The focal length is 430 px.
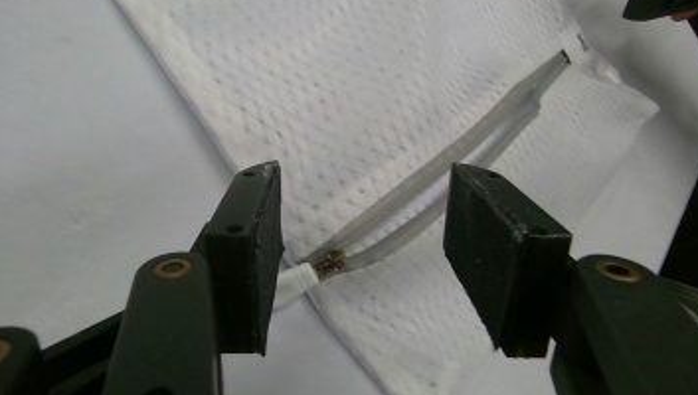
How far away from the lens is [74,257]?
0.377 feet

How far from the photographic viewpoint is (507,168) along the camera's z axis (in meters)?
0.23

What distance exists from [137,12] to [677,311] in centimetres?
16.5

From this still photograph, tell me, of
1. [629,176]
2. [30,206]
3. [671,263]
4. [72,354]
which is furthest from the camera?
[671,263]

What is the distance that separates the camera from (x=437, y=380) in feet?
0.56

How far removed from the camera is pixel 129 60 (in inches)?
5.41

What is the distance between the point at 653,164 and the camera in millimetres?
341

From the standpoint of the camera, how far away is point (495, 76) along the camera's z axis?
0.818ft

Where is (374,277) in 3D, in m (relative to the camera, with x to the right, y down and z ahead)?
(0.010, 0.031, 0.167)

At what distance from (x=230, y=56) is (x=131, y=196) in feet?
0.21

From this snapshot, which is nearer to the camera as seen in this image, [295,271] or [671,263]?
[295,271]

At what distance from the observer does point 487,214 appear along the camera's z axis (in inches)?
3.39

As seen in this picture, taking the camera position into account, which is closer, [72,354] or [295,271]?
[72,354]

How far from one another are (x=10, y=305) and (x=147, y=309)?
0.07 metres

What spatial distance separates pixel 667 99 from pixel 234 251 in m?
0.44

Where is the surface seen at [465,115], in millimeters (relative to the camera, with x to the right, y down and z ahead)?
(60, -42, 224)

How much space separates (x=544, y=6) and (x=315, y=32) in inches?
8.07

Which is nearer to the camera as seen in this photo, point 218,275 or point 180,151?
point 218,275

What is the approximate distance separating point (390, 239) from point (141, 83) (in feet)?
0.36

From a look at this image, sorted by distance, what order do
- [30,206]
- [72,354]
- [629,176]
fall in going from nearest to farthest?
1. [72,354]
2. [30,206]
3. [629,176]

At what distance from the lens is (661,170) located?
34.6 centimetres

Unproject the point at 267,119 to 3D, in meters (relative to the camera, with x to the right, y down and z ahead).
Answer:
(-0.031, -0.030, 0.160)

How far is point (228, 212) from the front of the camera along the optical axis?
81 millimetres
